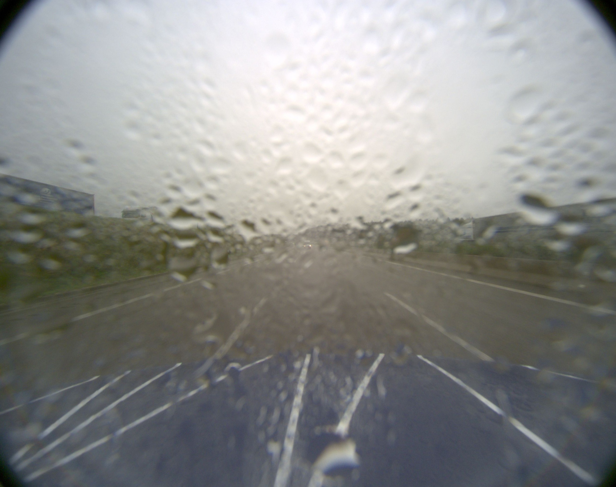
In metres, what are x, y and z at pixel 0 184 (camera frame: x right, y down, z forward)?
(-22.05, -4.35, 15.45)

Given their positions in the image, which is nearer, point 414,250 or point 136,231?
point 414,250

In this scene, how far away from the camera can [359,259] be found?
20.2 m

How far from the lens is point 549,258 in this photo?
7105 millimetres

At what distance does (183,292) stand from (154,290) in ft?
5.00

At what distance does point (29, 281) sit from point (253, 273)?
8965 millimetres

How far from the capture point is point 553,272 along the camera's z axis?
645 cm

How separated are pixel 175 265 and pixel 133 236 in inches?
160

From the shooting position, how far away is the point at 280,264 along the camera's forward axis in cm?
1804

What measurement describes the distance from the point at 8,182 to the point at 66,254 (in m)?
12.2

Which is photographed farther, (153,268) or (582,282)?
(153,268)

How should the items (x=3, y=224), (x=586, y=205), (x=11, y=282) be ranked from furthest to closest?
1. (x=586, y=205)
2. (x=3, y=224)
3. (x=11, y=282)

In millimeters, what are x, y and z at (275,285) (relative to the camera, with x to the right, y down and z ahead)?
(-1342, 1604, 8670)

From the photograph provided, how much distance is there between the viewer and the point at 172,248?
20.2 m

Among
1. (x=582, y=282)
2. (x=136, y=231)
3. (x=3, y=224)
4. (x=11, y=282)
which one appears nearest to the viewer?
(x=582, y=282)

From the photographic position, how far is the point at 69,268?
420 inches

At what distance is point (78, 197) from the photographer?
20.6 meters

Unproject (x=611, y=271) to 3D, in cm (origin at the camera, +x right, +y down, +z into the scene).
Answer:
(733, 61, 525)

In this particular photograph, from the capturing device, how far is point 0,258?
881cm

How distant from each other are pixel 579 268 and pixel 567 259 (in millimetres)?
1647

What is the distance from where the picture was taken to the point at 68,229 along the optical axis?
525 inches

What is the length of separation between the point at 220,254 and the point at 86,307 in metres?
22.4

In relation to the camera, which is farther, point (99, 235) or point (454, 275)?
point (99, 235)
